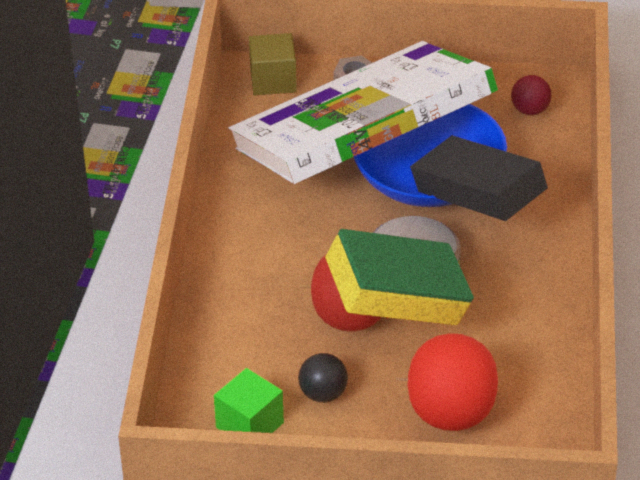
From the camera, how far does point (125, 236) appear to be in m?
2.010

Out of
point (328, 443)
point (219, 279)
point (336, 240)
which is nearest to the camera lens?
point (328, 443)

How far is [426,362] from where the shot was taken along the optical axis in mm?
1784

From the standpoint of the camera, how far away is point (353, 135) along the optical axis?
196.6 cm

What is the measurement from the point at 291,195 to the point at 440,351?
31.8 cm

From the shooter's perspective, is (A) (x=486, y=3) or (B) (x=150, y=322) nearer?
(B) (x=150, y=322)

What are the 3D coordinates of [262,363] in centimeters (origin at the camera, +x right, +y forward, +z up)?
(-5.0, 188.6, -10.8)

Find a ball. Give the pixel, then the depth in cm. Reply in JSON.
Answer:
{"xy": [531, 95], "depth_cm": 209.5}

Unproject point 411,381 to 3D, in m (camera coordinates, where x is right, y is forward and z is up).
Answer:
(0.076, 1.795, -0.118)

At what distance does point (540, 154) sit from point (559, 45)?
0.142 meters

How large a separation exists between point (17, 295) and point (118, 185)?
0.475 metres

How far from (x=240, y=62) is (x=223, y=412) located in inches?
19.70

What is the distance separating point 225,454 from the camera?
1.736m

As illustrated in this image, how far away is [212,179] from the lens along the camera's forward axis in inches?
81.16

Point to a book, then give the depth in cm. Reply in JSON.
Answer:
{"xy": [362, 110], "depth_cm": 200.6}

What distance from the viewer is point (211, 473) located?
175.4 cm

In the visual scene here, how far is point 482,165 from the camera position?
194.2 cm

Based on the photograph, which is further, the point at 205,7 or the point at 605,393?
the point at 205,7

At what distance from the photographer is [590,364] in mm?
1880
